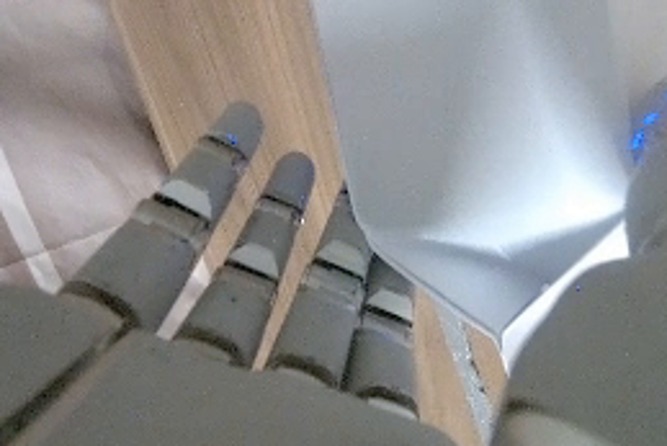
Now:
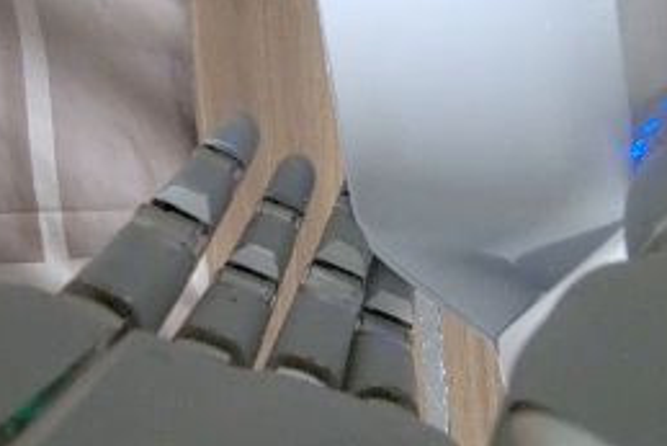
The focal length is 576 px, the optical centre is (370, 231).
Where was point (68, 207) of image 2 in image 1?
[52, 244]
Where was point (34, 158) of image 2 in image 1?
[4, 208]
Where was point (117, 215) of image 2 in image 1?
[101, 236]
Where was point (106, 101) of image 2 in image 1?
[55, 128]
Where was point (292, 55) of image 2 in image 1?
[227, 30]
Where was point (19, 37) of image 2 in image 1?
out of view
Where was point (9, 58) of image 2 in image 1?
out of view
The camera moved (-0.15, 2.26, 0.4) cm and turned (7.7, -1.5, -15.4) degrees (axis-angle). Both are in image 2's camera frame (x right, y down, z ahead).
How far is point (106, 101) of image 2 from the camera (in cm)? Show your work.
In image 1: (55, 128)
Lens distortion: small, but non-square pixels can throw off triangulation
Depth by eye: about 48.0 cm
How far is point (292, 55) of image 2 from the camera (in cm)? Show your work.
In image 1: (227, 30)
Lens distortion: small, but non-square pixels can throw off triangulation
Depth by eye: about 42.4 cm
